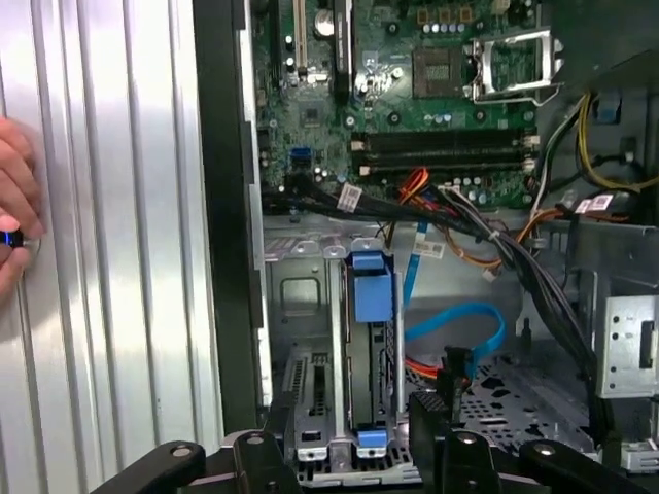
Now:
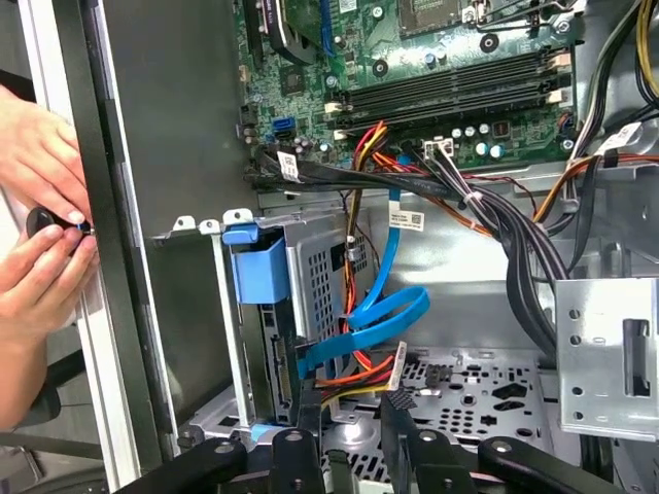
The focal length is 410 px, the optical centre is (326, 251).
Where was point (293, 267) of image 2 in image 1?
[401, 290]
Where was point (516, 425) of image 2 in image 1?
[518, 406]
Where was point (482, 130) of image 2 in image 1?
[475, 181]
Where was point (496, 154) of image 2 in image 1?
[483, 201]
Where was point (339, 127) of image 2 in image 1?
[363, 164]
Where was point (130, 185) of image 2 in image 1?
[256, 206]
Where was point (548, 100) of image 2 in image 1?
[523, 166]
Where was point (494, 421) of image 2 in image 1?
[500, 405]
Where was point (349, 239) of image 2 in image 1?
hidden
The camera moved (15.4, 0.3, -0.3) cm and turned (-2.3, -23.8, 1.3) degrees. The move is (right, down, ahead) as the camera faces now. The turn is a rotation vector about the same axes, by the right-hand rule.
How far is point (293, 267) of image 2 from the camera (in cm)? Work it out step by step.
Same point in image 1: (401, 290)
Lens distortion: small
Without the rotation = (401, 290) rotated by (2.3, 23.8, -1.3) degrees = (605, 275)
Shift in x = 605 - 293 = 312 px
Pixels from centre = 605 - 326 = 279 px
Depth = (focal length · move right - pixels from centre · move ahead) / shift = (410 · 15.4 - 279 · (-0.3)) / 312 = (6314 - (-83.7)) / 312 = 6397.7 / 312 = 20.5 cm
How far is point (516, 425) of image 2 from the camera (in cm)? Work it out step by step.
Same point in image 1: (518, 406)
Lens distortion: small
Without the rotation = (518, 406) rotated by (2.3, 23.8, -1.3) degrees = (794, 433)
Shift in x = 794 - 516 = 278 px
Pixels from centre = 794 - 326 = 468 px
Depth = (focal length · move right - pixels from centre · move ahead) / shift = (410 · 15.4 - 468 · (-0.3)) / 278 = (6314 - (-140.4)) / 278 = 6454.4 / 278 = 23.2 cm
